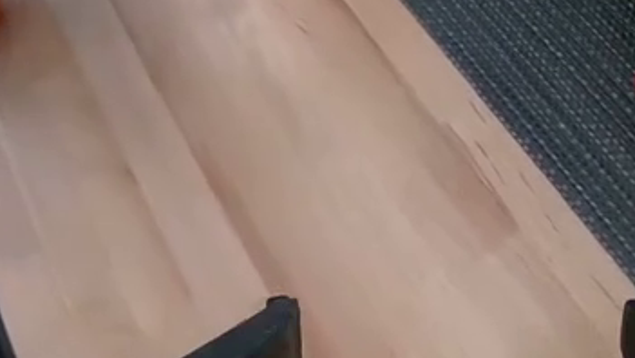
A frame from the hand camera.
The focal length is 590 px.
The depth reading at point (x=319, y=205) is 350 millimeters.
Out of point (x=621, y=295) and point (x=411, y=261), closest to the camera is point (x=621, y=295).
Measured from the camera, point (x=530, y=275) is 279 millimeters away.
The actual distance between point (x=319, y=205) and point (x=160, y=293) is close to 125 millimeters.
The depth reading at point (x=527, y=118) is 298 millimeters.
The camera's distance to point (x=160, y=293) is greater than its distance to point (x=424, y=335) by 94 millimeters.
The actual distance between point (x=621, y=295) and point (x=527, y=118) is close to 103 millimeters.
